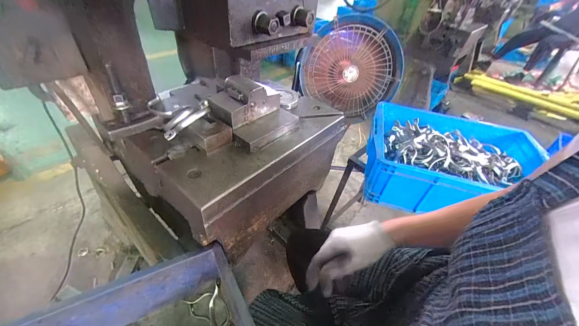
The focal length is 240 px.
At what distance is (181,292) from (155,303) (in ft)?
0.161

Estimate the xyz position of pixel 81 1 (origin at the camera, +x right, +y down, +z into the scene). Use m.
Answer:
(-0.318, -0.247, 0.373)

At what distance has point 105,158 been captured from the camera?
657mm

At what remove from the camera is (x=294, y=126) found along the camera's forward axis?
560 mm

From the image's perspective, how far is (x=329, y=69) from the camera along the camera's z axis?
1.084 m

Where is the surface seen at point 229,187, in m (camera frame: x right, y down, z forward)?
(-0.102, 0.042, 0.411)

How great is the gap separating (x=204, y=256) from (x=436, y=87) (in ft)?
6.624

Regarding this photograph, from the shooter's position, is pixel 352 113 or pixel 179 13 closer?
pixel 179 13

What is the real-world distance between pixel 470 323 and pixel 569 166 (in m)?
0.147

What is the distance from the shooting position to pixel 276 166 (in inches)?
19.08

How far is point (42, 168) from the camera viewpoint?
131.5 cm

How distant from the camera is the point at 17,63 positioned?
41.4 cm

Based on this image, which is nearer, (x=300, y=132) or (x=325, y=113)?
(x=300, y=132)

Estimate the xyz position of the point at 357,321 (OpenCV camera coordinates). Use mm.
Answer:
(115, 266, 410)

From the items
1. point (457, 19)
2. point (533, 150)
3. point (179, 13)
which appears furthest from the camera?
point (457, 19)

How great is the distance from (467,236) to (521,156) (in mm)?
746

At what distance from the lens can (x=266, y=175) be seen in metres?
0.473

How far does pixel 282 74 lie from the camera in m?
2.494

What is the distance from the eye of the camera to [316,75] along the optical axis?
107.9cm

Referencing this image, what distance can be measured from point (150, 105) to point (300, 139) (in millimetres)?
336

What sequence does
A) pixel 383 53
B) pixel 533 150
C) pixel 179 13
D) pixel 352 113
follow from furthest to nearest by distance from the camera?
pixel 352 113 → pixel 383 53 → pixel 533 150 → pixel 179 13

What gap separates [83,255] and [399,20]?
1942 millimetres

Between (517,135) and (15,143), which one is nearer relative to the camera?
(517,135)
